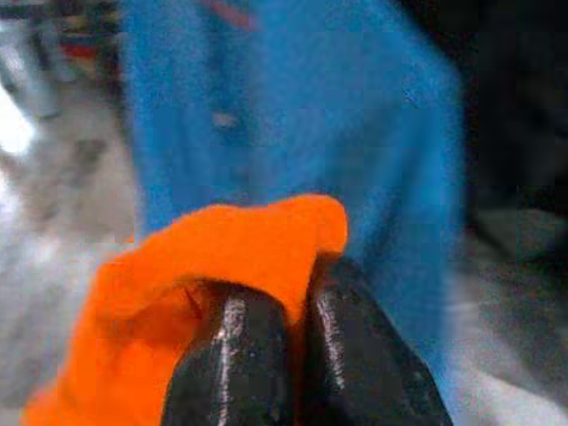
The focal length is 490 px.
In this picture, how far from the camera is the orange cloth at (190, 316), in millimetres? 86 millimetres
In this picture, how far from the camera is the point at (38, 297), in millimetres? 992 millimetres
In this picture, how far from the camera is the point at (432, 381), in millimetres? 66 millimetres
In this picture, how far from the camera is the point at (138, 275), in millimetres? 85 millimetres
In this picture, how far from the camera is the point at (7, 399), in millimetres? 828 millimetres
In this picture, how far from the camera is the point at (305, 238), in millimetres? 78 millimetres
